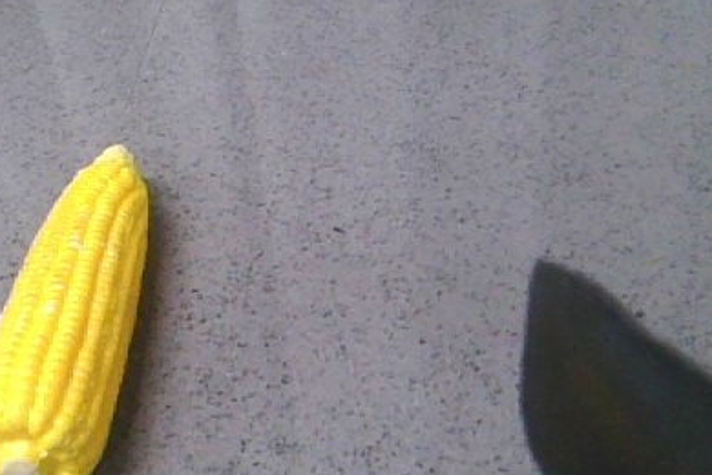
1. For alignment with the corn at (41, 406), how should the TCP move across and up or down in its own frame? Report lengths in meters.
0.065 to the left; 0.115 down
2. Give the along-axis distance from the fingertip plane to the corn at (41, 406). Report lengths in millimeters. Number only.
139
